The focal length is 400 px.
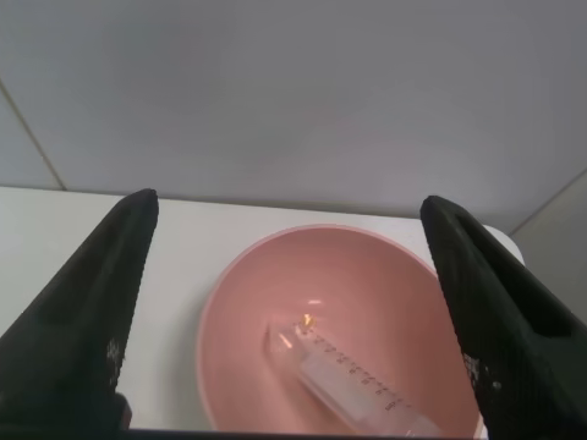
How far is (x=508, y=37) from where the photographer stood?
0.698 feet

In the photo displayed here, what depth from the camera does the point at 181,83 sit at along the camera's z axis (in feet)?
0.758

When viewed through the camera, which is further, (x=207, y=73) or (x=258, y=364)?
(x=258, y=364)

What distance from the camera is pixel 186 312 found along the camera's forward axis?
0.913ft

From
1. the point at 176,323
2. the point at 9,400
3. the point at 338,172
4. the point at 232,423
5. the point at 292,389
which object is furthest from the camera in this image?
the point at 338,172

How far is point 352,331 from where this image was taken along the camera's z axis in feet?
0.885

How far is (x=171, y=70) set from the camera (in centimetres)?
22.3

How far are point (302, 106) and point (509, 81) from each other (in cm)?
11.7

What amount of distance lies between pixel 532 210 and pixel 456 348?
18.2cm

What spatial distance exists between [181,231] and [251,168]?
3.02 inches

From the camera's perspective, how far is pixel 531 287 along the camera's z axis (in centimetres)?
9.0

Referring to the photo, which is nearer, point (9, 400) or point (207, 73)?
point (9, 400)

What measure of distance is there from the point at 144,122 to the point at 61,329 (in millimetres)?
210

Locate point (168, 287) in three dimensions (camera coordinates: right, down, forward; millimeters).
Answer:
(-93, 50, 286)

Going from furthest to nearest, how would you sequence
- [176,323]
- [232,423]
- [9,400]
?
1. [176,323]
2. [232,423]
3. [9,400]

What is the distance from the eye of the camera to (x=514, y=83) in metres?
0.237

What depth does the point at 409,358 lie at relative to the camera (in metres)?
0.253

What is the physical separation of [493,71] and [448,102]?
2.7 centimetres

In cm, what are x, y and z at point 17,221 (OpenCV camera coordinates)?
(-22.1, 0.1, 29.7)

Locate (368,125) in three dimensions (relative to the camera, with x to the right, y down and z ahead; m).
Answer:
(0.048, -0.061, 0.263)

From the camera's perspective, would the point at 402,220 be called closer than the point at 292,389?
No

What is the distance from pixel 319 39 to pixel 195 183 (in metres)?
0.153

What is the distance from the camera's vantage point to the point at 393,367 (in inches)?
10.10
